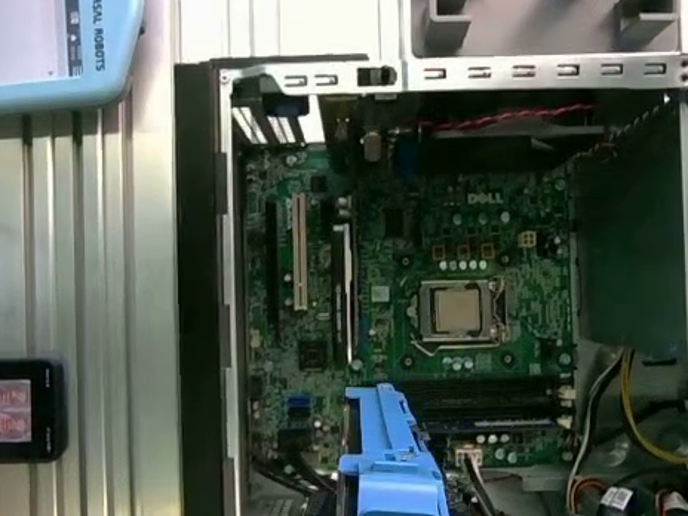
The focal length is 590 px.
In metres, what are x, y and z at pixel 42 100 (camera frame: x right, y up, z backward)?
(-0.221, 0.116, -0.436)

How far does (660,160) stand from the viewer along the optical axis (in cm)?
32.3

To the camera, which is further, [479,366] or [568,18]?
[568,18]

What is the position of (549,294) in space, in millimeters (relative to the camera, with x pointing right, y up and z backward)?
(155, -28, -438)

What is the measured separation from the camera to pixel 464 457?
408mm

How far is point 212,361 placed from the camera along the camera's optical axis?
0.285 metres

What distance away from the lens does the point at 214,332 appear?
286mm

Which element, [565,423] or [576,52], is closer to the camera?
[565,423]

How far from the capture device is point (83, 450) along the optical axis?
454 mm

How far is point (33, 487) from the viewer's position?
0.453 meters

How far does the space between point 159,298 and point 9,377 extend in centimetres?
12.7

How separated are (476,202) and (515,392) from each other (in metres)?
0.145

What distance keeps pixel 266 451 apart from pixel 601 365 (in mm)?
263

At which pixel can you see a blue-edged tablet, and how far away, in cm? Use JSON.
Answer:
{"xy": [12, 14], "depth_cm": 44.9}

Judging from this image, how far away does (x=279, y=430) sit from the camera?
1.398 ft

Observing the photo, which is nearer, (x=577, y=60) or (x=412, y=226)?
(x=577, y=60)

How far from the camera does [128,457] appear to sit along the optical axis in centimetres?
45.2

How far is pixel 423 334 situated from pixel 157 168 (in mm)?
242
